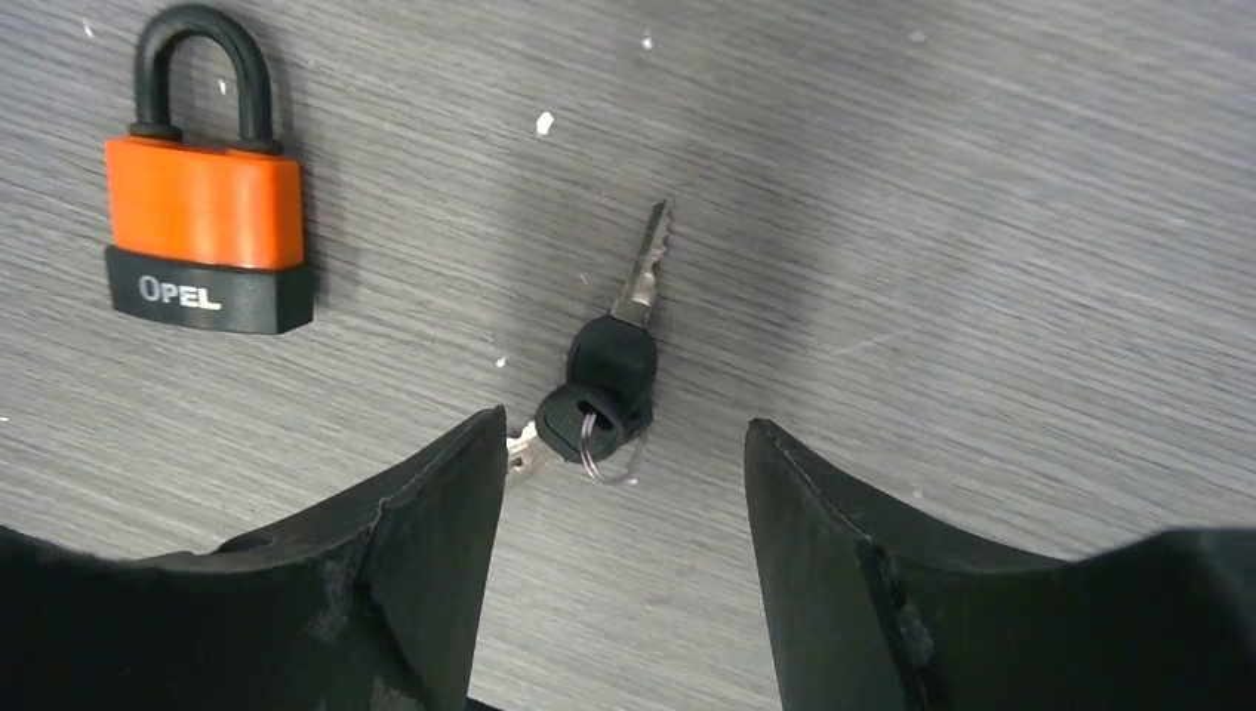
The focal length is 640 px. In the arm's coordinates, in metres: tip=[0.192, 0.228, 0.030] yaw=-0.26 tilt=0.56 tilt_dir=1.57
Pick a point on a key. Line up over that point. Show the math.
Key: pixel (610, 378)
Going straight down, the gripper lands at: (623, 416)
Offset right in the picture: about -0.004 m
Offset up in the picture: about 0.008 m
Picture right, in the arm's axes = (cos(yaw), sin(yaw)) = (cos(-0.26), sin(-0.26)) = (0.966, -0.257)
Picture up, in the arm's axes = (-sin(yaw), cos(yaw)) = (0.257, 0.966)
Move = offset right * picture right + offset up * picture up = -0.004 * (0.966, -0.257) + 0.008 * (0.257, 0.966) = (-0.002, 0.009) m
Goal = tip + move = (0.192, 0.228) + (-0.002, 0.009) = (0.190, 0.237) m
Length of the move = sqrt((-0.002)^2 + 0.009^2) = 0.009 m
Lined up before the move (within 0.02 m)? 0.009 < 0.02, so yes
